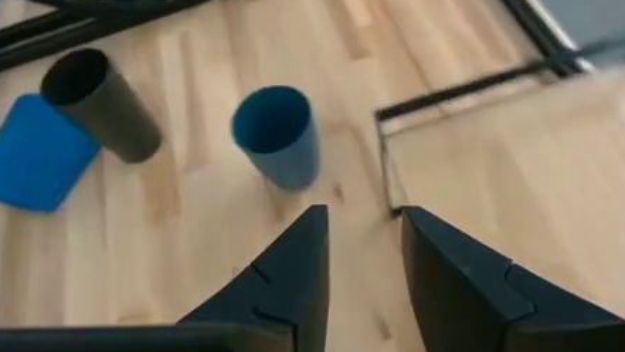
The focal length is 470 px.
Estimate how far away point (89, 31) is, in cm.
68.0
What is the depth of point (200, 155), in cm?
54.8
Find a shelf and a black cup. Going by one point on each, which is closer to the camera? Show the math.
Shelf: at (561, 192), depth ~ 30.1 cm
Black cup: at (101, 105), depth ~ 45.6 cm
Comparison: 30.1 < 45.6
Closer to the camera: shelf
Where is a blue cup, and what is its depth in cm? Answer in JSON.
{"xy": [274, 138], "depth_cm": 50.2}
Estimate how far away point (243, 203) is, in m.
0.50
